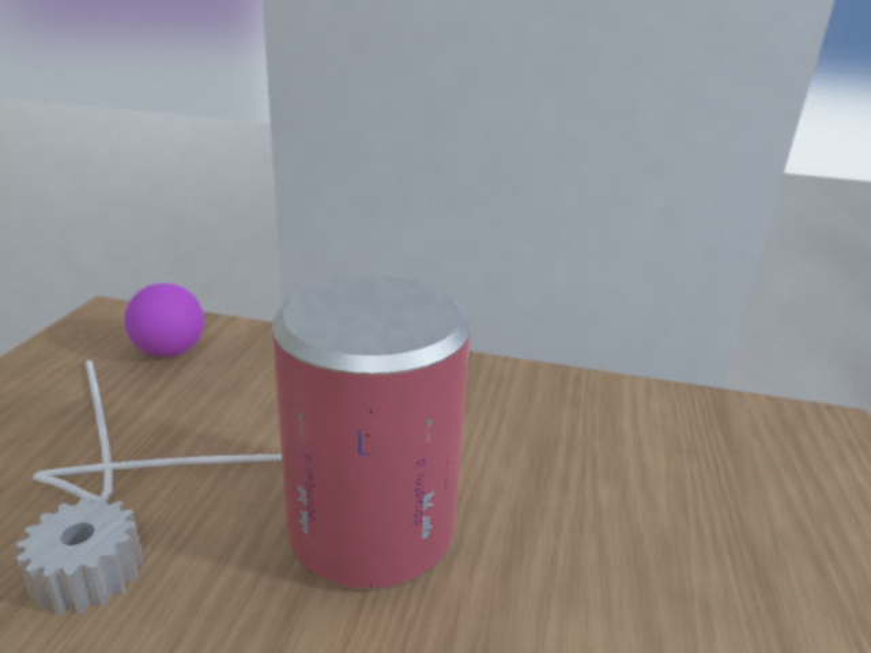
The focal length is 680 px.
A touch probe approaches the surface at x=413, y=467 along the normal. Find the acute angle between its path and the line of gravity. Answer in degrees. 90 deg.
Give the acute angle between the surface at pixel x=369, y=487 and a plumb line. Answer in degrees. 0 deg.
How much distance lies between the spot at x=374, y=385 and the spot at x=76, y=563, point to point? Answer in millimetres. 137 mm.
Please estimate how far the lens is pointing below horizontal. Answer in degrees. 28 deg.
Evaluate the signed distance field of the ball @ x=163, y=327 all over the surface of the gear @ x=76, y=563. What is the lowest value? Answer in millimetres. 135 mm.
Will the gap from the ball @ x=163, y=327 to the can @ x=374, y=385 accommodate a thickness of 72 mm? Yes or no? Yes.
